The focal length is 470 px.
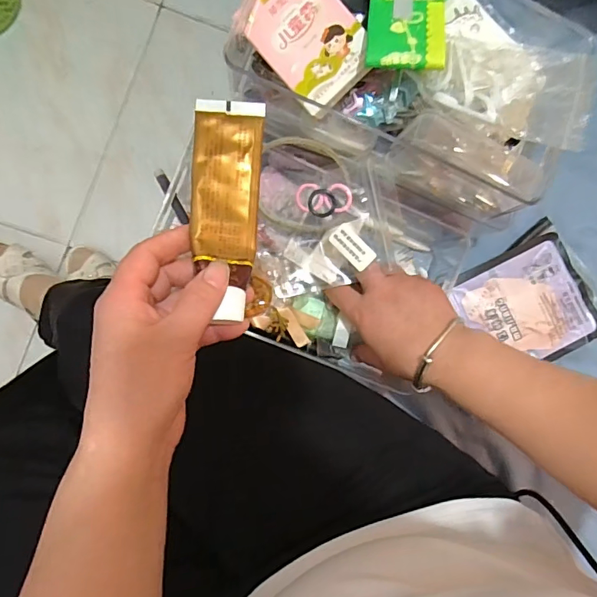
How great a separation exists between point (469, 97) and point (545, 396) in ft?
0.689

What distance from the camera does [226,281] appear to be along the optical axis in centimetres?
28.1

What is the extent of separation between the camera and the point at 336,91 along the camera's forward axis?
34.4 centimetres

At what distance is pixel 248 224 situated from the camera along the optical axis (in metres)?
0.312

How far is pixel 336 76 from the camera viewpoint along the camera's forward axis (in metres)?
0.341

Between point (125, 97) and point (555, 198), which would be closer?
point (555, 198)

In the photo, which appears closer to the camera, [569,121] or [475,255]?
[569,121]

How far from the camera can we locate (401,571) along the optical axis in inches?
9.44

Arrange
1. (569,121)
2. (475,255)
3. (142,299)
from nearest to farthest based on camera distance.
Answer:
(142,299), (569,121), (475,255)

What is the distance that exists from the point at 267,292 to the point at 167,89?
0.643 metres

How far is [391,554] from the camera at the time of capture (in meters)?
0.260

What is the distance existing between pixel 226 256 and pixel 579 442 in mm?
248

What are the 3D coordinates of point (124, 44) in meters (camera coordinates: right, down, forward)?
(-0.338, -0.496, 0.932)

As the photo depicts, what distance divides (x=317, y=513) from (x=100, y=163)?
792 millimetres

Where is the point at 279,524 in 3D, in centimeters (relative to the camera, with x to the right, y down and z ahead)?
(-1.4, 16.5, 33.7)

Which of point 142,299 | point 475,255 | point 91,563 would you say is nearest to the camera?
point 91,563

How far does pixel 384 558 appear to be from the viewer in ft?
0.845

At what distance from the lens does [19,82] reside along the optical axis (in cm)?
89.6

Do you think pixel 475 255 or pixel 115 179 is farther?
pixel 115 179

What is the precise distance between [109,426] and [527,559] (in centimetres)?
26.4

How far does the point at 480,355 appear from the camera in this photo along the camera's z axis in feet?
1.060

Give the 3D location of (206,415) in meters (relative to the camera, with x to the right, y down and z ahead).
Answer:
(-0.073, 0.093, 0.373)

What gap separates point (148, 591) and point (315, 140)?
333 mm
